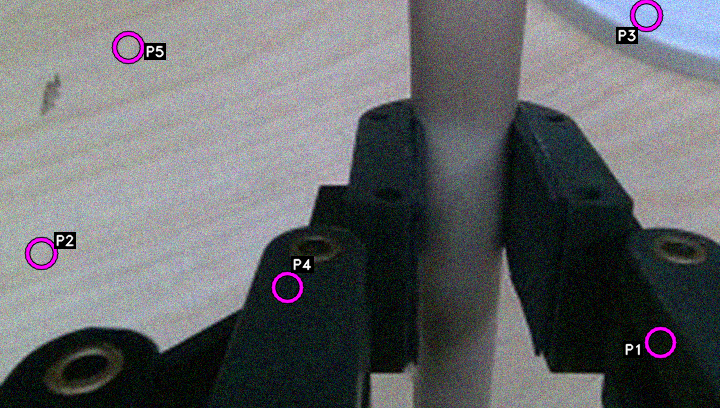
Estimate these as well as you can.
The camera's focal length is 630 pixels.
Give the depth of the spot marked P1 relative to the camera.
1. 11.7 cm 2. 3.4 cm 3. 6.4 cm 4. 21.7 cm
3

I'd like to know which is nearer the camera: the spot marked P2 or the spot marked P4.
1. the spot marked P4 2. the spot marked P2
1

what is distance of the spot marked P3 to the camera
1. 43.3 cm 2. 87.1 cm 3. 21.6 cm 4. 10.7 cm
3

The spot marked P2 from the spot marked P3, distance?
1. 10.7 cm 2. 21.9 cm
2

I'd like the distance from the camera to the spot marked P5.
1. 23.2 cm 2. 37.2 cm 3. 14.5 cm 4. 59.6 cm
1

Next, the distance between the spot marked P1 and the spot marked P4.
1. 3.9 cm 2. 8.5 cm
1

